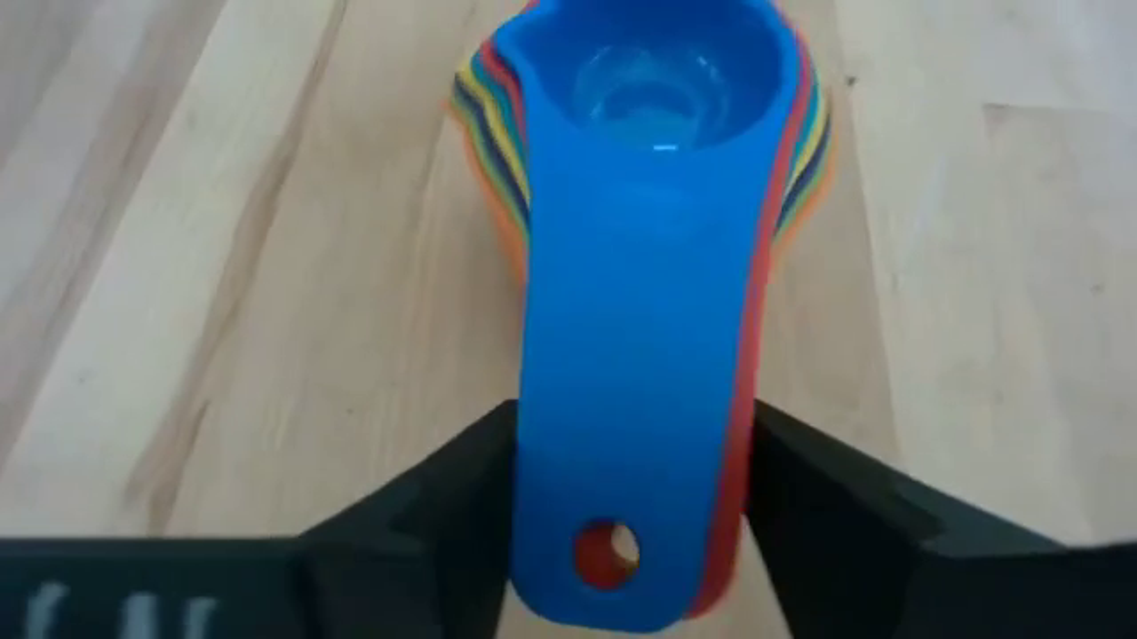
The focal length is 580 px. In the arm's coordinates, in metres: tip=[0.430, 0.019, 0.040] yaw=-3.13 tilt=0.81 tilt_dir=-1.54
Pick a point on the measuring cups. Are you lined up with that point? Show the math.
Measuring cups: at (644, 267)
Going straight down, the gripper lands at: (626, 420)
Error right in the picture ≈ 0.001 m
Error up in the picture ≈ 0.015 m
Picture right, in the arm's axes = (cos(yaw), sin(yaw)) = (cos(-3.13), sin(-3.13)) = (-1.000, -0.012)
Picture up, in the arm's axes = (-sin(yaw), cos(yaw)) = (0.012, -1.000)
Move = error right × picture right + error up × picture up = 0.001 × (-1.000, -0.012) + 0.015 × (0.012, -1.000) = (-0.001, -0.015) m
Goal = tip + move = (0.430, 0.019) + (-0.001, -0.015) = (0.429, 0.004) m
Length of the move = √((-0.001)² + (-0.015)²) = 0.015 m
Lined up (within 0.02 m)? 0.015 < 0.02, so yes
